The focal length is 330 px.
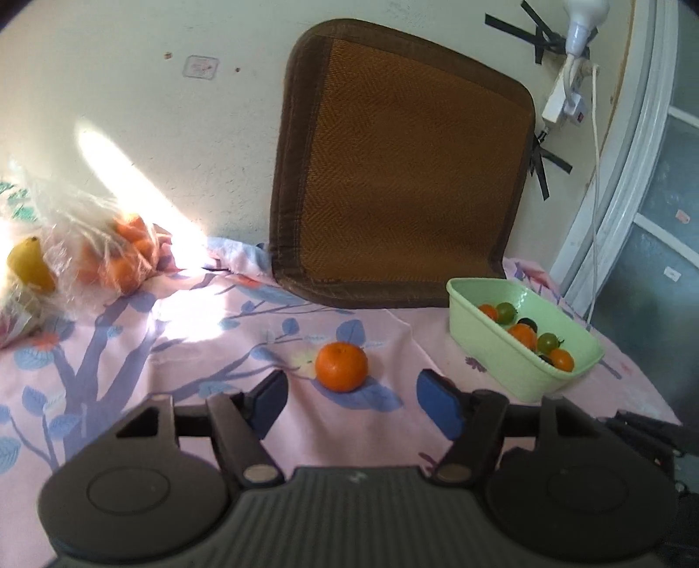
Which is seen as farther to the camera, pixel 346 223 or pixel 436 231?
pixel 436 231

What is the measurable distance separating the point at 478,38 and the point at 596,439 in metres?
0.47

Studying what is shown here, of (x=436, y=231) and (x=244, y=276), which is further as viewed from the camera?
(x=436, y=231)

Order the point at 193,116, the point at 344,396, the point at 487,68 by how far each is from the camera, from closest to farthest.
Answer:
1. the point at 344,396
2. the point at 193,116
3. the point at 487,68

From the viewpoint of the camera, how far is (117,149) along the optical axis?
24.1 centimetres

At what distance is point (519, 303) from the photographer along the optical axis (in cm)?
40.7

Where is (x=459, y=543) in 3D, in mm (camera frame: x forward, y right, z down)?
(41, 17, 40)

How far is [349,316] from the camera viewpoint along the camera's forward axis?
0.33 m

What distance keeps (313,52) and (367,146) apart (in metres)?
0.13

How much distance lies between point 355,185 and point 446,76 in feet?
0.60

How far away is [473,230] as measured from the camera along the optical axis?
46.4 centimetres

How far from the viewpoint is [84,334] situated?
0.608 ft

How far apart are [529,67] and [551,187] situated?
24.4 centimetres

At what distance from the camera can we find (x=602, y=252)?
0.56 meters

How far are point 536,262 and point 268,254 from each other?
558 millimetres

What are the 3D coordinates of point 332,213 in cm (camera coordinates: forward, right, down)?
(37.2, -2.9, -10.3)

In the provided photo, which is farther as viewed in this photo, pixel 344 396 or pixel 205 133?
pixel 205 133

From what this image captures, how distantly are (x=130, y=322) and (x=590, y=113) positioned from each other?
79.9cm

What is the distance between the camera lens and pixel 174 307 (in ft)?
0.82

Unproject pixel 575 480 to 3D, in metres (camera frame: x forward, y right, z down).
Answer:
(0.049, 0.045, 0.037)

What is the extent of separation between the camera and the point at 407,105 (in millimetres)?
326

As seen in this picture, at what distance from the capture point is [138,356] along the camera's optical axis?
190 millimetres

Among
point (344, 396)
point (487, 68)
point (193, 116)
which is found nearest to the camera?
point (344, 396)
